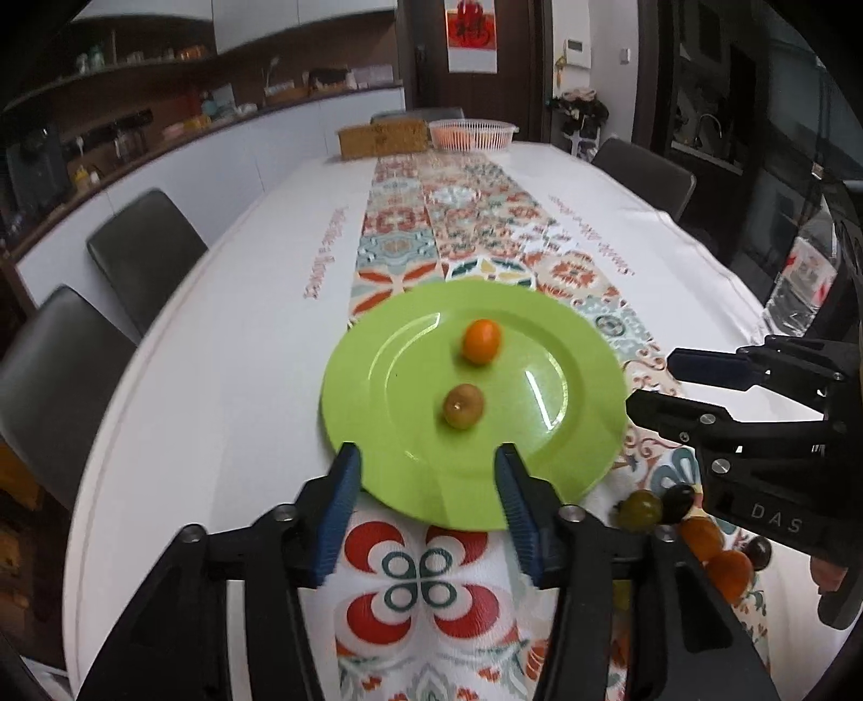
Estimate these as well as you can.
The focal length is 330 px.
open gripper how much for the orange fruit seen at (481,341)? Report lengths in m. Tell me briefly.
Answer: I'd put it at 0.029 meters.
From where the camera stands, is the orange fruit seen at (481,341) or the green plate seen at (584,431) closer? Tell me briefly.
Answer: The green plate is the nearer one.
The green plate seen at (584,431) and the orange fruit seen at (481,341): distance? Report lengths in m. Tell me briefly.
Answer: Approximately 0.097 meters.
